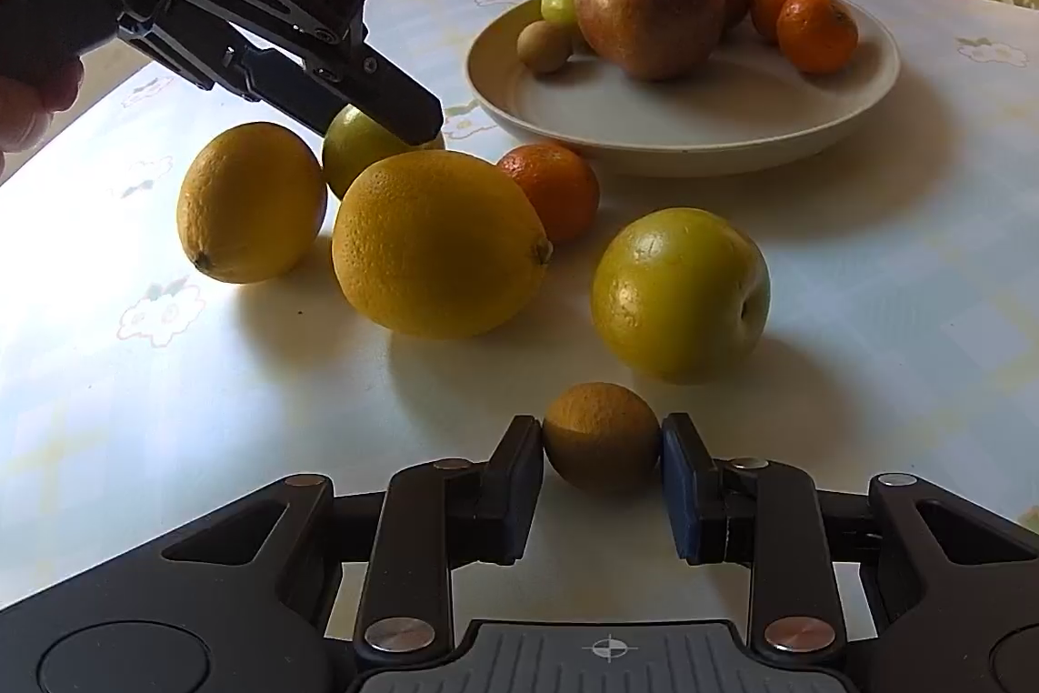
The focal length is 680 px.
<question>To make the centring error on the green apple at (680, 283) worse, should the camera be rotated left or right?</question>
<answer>left</answer>
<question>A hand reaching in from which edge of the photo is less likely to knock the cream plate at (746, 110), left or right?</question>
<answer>left</answer>
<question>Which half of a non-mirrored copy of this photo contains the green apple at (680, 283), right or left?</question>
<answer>right</answer>
